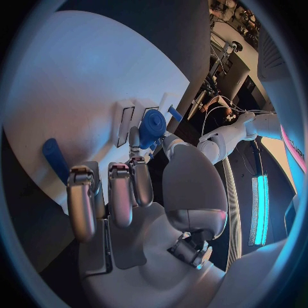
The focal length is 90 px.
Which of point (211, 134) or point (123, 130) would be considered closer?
point (123, 130)

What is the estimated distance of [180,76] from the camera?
17.2cm

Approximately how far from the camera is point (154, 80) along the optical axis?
0.12m

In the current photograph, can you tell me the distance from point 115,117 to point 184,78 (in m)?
0.21

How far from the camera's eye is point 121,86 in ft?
0.27

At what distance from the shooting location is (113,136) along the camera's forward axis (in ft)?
0.38

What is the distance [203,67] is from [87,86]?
0.48m

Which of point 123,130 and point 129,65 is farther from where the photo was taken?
point 123,130

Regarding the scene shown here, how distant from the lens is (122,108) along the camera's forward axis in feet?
0.29

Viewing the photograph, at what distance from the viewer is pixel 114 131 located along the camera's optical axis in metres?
0.11

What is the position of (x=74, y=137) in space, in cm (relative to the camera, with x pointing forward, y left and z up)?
(6.5, 7.8, 1.3)

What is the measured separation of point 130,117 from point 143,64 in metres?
0.06

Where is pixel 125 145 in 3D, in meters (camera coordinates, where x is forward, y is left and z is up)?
(0.171, 0.052, 0.014)

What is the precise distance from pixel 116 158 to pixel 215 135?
0.38 meters

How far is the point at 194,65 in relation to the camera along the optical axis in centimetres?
20.4

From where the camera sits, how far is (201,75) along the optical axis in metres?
0.34

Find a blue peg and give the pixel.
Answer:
(55, 160)
